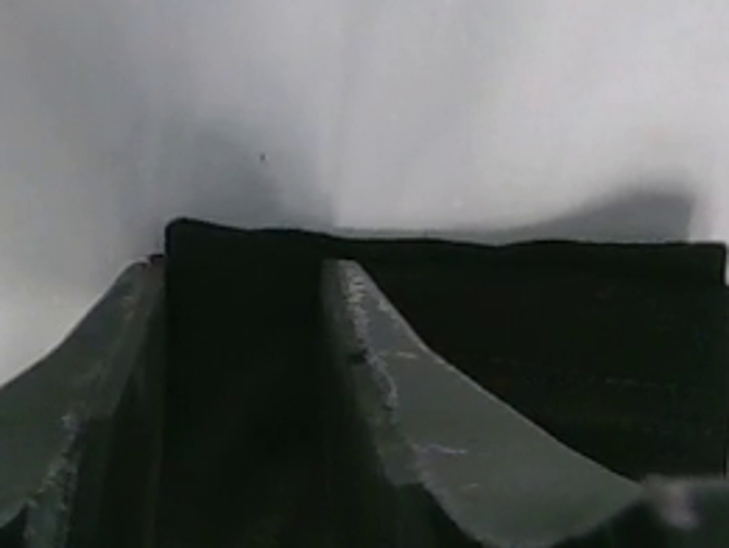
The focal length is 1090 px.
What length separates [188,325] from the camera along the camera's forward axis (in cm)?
14.9

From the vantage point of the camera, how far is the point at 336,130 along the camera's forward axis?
143 millimetres

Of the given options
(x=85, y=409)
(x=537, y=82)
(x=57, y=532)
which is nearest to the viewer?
(x=57, y=532)

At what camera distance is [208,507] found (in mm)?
162

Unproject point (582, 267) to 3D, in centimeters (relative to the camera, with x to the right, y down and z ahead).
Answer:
(3.0, -0.1, 15.8)

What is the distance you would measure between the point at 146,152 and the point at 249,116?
0.014m

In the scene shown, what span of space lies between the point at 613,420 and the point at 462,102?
0.056 meters

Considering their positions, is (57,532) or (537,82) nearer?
(57,532)

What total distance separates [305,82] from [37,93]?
0.112 feet

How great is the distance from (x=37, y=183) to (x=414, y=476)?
7.9 cm

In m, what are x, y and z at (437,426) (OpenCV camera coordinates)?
(0.006, 0.012, 0.093)

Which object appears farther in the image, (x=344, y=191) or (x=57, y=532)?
(x=344, y=191)

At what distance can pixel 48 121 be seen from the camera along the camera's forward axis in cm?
13.5

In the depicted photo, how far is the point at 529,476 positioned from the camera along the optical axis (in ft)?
0.268

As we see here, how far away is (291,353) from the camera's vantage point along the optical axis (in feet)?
0.506

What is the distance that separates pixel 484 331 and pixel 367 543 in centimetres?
6.8

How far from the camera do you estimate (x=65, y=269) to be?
0.147 meters

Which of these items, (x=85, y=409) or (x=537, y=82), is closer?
(x=85, y=409)

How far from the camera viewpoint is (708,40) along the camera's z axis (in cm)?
14.5

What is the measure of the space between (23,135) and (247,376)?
0.149 ft

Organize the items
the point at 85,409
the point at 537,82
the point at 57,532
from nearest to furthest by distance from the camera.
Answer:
the point at 57,532 < the point at 85,409 < the point at 537,82

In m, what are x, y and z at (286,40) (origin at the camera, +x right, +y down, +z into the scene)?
(-0.010, -0.029, 0.135)

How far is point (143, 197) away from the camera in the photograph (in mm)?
143
